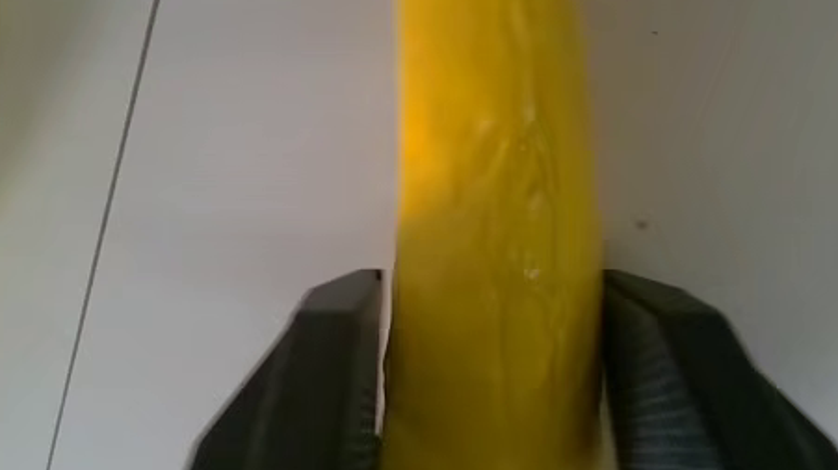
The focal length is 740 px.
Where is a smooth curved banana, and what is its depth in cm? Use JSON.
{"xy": [493, 259], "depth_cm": 8.1}
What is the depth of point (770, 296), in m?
0.09
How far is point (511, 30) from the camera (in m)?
0.09
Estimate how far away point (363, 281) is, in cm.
9.3
